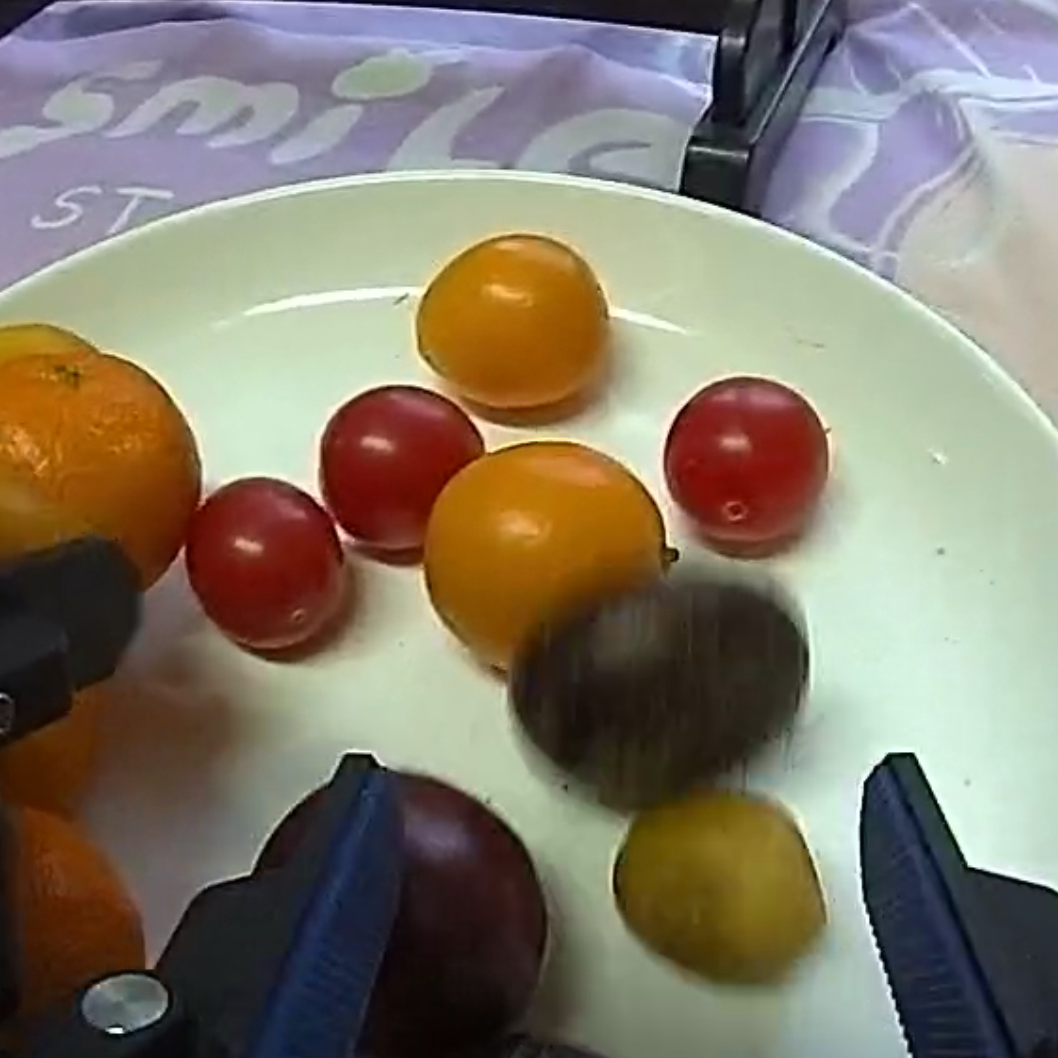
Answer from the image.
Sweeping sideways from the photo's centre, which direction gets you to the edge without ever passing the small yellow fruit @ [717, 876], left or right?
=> Left
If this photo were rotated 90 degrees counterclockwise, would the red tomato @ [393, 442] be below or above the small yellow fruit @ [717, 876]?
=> Below
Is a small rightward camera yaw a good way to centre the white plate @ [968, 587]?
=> Yes
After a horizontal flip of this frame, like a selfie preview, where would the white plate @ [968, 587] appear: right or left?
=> Left
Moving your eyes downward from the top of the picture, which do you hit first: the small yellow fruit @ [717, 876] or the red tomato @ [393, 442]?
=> The red tomato
